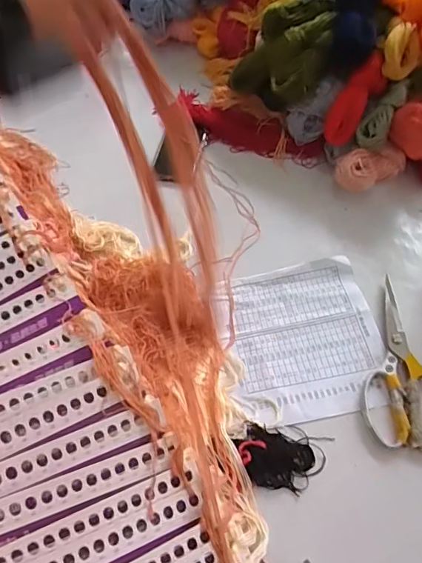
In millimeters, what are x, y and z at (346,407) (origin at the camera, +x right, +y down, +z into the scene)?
(159, 147, 517)

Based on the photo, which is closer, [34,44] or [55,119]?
[34,44]

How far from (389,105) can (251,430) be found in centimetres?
49.1

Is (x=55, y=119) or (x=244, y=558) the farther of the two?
(x=55, y=119)

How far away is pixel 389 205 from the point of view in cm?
67.6

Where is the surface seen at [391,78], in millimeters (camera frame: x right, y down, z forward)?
(256, -287, 629)

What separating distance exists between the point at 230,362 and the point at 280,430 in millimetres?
99

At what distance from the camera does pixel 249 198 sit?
0.695 m

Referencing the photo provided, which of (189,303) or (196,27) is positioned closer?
(189,303)

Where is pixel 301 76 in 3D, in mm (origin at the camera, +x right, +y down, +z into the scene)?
(137, -309, 668)

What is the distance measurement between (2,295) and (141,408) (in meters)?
0.216

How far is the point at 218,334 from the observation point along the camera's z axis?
1.869 feet

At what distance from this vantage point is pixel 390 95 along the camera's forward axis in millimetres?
636

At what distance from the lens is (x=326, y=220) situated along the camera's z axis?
663 mm

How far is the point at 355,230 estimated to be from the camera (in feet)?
2.135

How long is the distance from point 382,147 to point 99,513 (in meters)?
0.596

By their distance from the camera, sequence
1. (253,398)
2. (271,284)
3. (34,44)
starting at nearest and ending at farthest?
(34,44) < (253,398) < (271,284)

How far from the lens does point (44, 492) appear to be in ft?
1.312

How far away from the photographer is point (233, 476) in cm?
46.4

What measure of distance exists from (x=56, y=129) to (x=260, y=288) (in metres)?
0.567

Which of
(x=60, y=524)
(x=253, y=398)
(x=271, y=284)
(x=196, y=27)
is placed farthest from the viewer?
(x=196, y=27)

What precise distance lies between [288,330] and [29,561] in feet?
1.200

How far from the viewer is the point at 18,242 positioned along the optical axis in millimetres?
542
